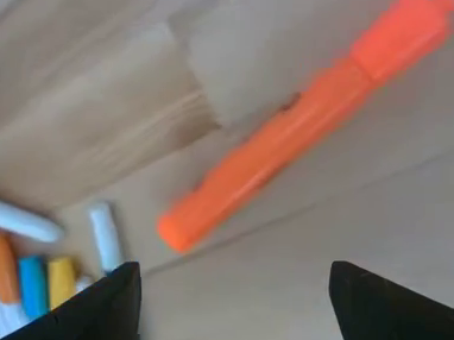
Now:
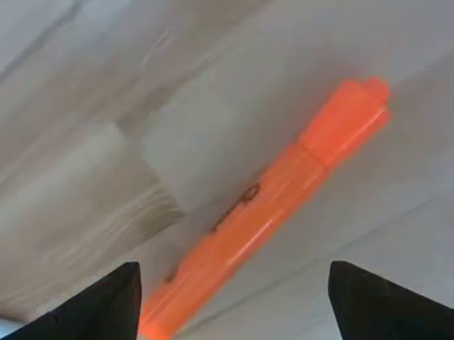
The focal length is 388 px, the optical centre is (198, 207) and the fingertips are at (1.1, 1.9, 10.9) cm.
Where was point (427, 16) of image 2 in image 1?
out of view
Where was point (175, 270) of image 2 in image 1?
[202, 180]
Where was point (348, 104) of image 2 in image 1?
[409, 13]
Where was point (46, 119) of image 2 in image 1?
[102, 11]
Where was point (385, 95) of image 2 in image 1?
[451, 7]
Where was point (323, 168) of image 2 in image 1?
[370, 83]
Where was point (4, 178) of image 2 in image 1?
[50, 72]
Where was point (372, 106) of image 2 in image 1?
[434, 17]
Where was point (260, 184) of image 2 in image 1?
[301, 93]
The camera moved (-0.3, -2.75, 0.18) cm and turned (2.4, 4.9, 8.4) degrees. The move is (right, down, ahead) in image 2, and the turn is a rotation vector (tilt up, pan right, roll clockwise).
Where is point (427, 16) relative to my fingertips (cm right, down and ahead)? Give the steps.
In image 1: out of view, so can't triangulate
Depth by eye ≈ 11.5 cm
Right of the camera = (x − centre x) × depth / focal length = (427 − 198) × 11.5 / 388 = 6.8 cm
Down from the camera = (y − centre y) × depth / focal length = (16 − 207) × 11.5 / 388 = -5.7 cm
Offset = (right, down, depth) − fingertips = (6.8, -5.7, 11.5) − (1.1, 1.9, 10.9) = (5.7, -7.6, 0.6) cm
Between the fingers? no
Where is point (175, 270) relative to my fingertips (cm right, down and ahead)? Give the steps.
In image 1: (202, 180)
Lens distortion: small
Without the rotation = (202, 180) rotated by (-2.4, -4.9, -8.4) degrees = (166, 198)
Shift in y = 198 − 270 = -72 px
Pixels from centre = 198 − 207 = -9 px
Depth = (focal length × move down − pixels from centre × move ahead) / shift = (388 × (-2.75) − (-9) × 0.18) / (-72) = (-1067 − (-1.62)) / (-72) = -1065.38 / (-72) = 14.8 cm
Right of the camera = (x − centre x) × depth / focal length = (175 − 198) × 14.8 / 388 = -0.9 cm
Down from the camera = (y − centre y) × depth / focal length = (270 − 207) × 14.8 / 388 = 2.4 cm
Offset = (right, down, depth) − fingertips = (-0.9, 2.4, 14.8) − (1.1, 1.9, 10.9) = (-2.0, 0.5, 3.9) cm
Between the fingers? no
